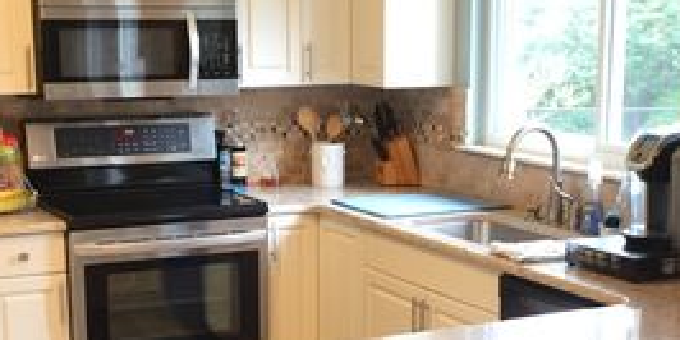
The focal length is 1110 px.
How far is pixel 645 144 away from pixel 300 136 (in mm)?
2095

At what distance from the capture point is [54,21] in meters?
3.97

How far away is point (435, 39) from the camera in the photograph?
14.5 feet

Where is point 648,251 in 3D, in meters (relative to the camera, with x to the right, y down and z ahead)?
(0.82, 0.22, 2.92)

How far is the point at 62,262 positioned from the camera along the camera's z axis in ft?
12.7

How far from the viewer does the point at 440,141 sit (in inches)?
180

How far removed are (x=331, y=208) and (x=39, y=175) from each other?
3.65ft

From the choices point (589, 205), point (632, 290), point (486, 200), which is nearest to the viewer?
point (632, 290)

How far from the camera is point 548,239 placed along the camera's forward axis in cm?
364

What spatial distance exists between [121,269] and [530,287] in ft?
5.06

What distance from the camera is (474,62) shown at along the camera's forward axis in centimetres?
437

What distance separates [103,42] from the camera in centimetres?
406

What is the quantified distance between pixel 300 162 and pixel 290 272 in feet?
2.37

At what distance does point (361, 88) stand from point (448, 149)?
0.62 meters

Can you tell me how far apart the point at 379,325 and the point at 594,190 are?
91 centimetres

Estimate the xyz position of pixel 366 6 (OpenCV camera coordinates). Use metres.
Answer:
(0.11, -0.65, 4.42)

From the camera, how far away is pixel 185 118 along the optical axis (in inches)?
177

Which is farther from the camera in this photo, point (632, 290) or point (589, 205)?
point (589, 205)

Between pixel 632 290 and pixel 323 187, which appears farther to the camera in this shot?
pixel 323 187

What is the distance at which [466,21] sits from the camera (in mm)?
4375

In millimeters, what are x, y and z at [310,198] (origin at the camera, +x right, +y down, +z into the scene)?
(-114, 111, 4397)

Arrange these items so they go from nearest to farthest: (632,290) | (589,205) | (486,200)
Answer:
(632,290), (589,205), (486,200)
